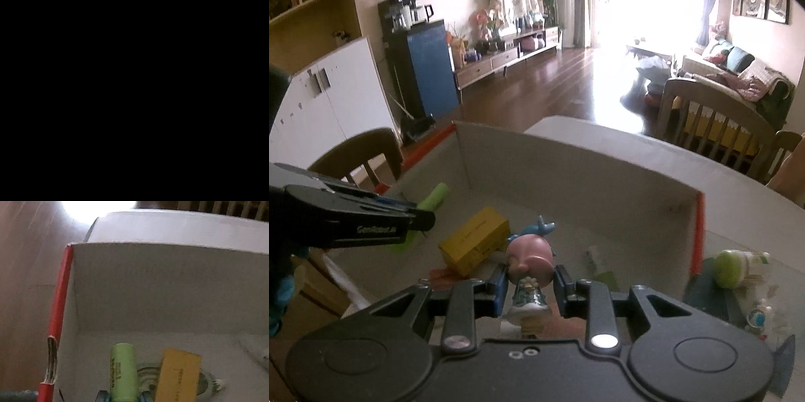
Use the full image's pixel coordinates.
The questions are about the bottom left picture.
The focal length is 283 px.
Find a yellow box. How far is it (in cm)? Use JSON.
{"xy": [178, 379], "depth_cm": 20.5}
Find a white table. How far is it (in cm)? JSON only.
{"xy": [202, 226], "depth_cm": 42.1}
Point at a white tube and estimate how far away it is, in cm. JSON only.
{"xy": [263, 356], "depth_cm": 26.4}
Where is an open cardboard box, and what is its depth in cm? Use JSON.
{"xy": [202, 291], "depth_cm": 24.3}
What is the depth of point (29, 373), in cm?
111.3
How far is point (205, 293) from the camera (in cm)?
24.6
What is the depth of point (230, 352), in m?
0.279
